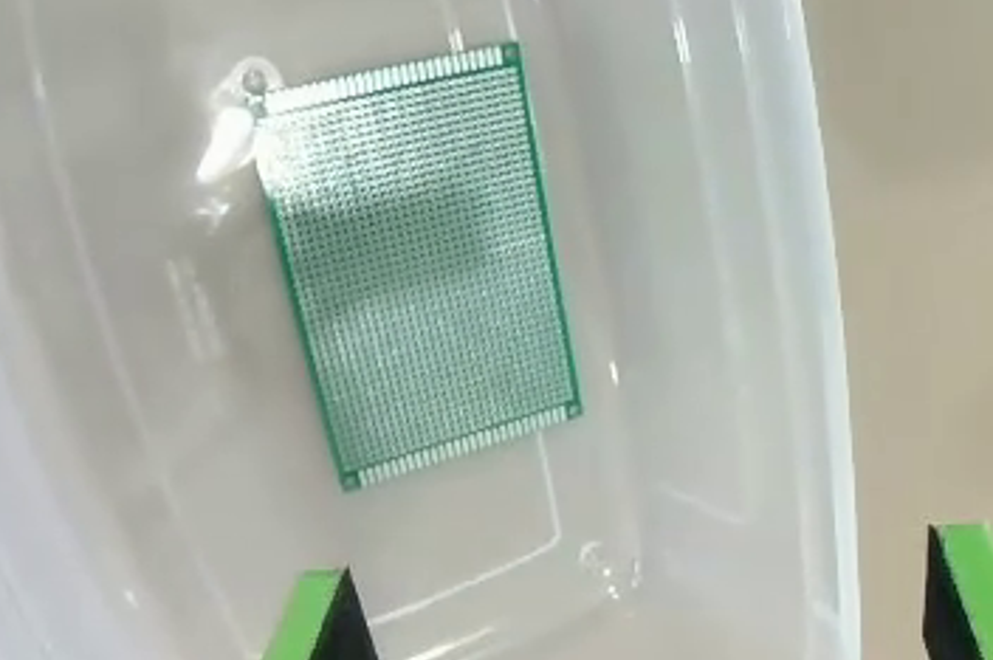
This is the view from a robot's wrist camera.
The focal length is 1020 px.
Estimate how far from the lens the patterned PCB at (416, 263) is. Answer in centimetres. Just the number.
29.5
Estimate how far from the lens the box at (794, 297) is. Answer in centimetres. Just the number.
24.7
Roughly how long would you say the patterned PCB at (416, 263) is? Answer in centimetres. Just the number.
12.1
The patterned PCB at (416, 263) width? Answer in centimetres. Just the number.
8.2
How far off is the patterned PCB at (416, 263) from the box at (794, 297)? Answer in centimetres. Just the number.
11.3
